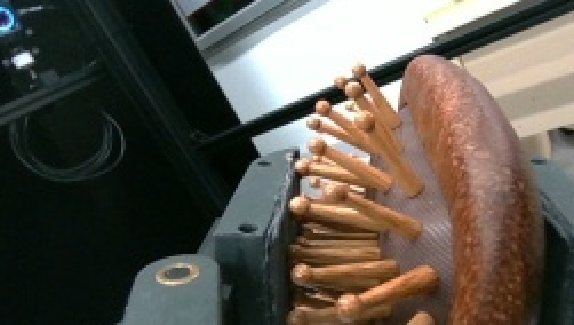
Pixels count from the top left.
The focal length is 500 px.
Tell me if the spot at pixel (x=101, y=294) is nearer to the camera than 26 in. No.
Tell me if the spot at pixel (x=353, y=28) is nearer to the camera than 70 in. Yes.
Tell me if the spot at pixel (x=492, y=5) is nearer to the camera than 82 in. Yes.
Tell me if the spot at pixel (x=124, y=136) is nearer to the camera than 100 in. Yes.
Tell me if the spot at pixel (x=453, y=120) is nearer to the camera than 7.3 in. Yes.
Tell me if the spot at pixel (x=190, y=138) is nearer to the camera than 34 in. No.
